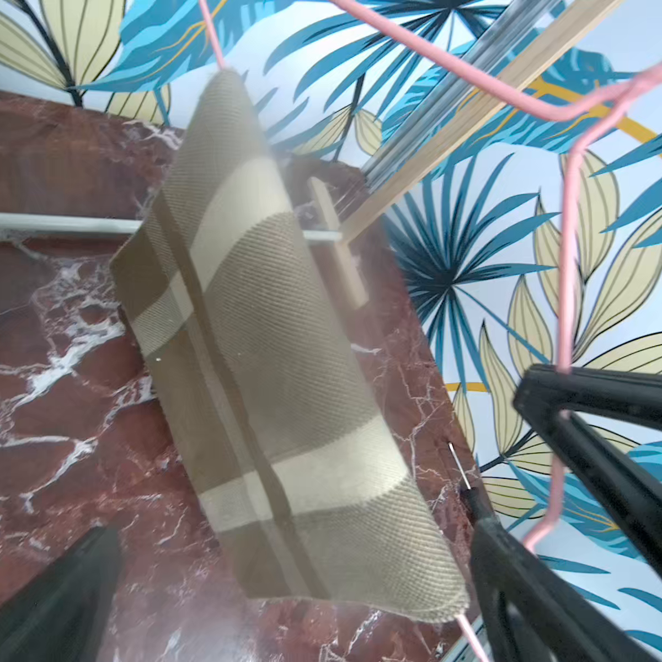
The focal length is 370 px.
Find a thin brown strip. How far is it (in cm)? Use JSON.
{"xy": [277, 497], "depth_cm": 23.9}
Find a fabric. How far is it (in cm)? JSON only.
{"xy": [313, 506], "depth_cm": 21.3}
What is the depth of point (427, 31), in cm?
53.5
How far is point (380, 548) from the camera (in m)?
0.183
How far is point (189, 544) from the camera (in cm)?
34.2
